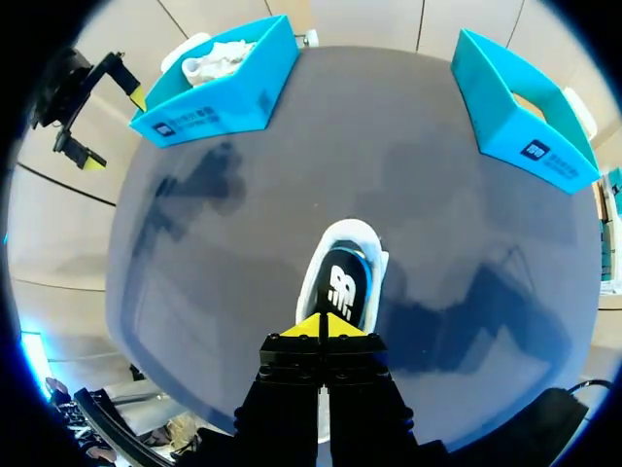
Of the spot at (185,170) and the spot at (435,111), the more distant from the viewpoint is the spot at (185,170).
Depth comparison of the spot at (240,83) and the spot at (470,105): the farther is the spot at (470,105).
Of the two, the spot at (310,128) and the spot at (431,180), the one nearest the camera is the spot at (431,180).
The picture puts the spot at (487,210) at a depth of 25.7 centimetres.
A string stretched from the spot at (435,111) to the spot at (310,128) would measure 24.8 centimetres.
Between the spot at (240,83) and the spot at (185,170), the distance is 24.5 centimetres.
